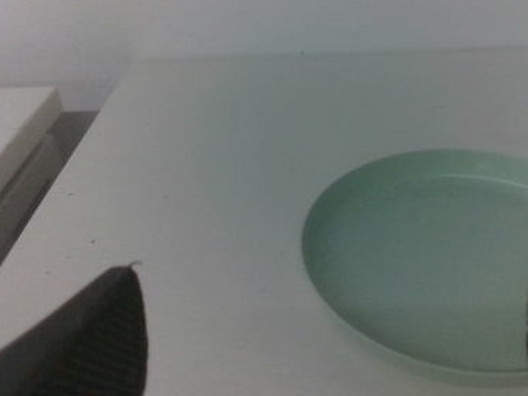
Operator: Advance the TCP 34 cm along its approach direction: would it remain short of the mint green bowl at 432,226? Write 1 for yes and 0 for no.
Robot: 0
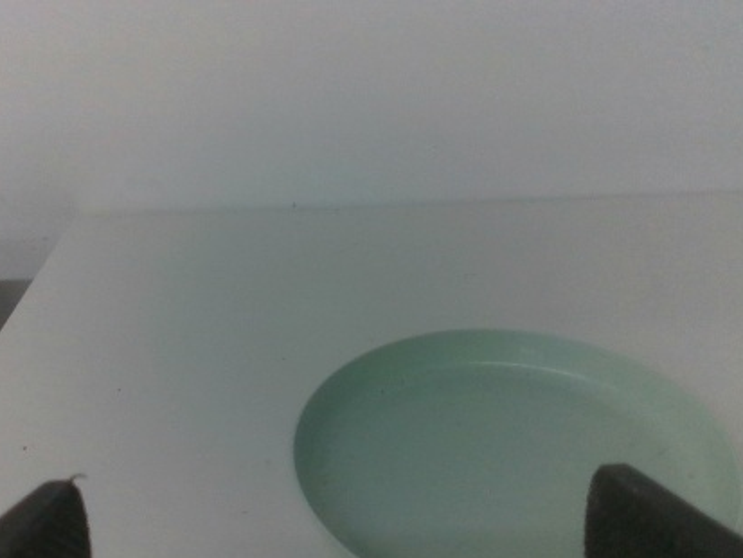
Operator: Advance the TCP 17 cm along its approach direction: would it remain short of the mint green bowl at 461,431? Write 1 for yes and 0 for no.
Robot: 1
